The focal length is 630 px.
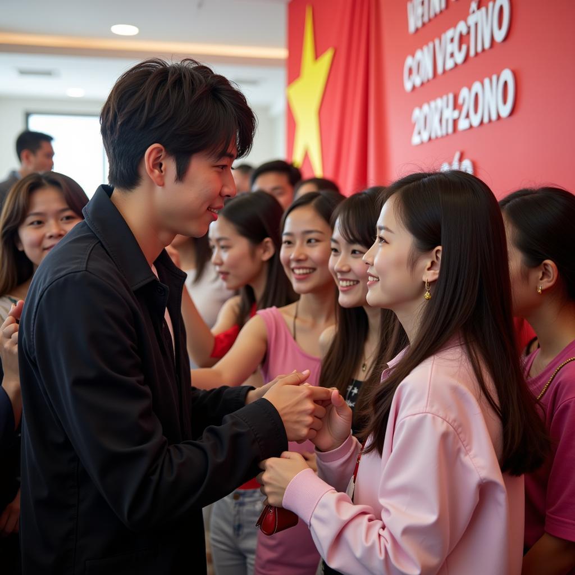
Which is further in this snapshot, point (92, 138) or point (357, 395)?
point (92, 138)

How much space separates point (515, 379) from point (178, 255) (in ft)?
5.77

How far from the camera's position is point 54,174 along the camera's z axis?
7.13 feet

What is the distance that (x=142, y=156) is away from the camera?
47.3 inches

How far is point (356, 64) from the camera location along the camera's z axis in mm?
4012

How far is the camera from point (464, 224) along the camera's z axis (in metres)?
1.14

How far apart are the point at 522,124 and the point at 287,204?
1.90 metres

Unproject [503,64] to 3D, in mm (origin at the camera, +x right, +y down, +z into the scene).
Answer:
(819, -847, 2371)

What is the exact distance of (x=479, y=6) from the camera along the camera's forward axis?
8.27ft

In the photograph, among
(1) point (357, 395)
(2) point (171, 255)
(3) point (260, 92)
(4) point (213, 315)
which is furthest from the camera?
(3) point (260, 92)

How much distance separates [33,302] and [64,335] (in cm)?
11

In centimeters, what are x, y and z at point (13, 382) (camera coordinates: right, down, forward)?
(-67, 23, 152)

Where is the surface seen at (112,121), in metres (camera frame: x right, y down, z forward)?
(-0.35, -0.33, 1.24)

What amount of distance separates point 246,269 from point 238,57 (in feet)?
18.3

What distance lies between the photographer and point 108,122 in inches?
49.3

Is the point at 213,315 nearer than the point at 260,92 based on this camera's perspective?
Yes

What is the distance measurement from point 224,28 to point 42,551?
20.7 ft

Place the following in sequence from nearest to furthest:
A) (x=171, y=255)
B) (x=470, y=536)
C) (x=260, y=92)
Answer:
1. (x=470, y=536)
2. (x=171, y=255)
3. (x=260, y=92)

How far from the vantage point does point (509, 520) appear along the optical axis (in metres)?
1.09

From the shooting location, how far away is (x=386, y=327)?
5.39ft

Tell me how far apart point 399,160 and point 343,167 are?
2.80 feet

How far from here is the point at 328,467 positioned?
1.40 meters

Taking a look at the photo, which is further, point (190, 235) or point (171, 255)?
point (171, 255)
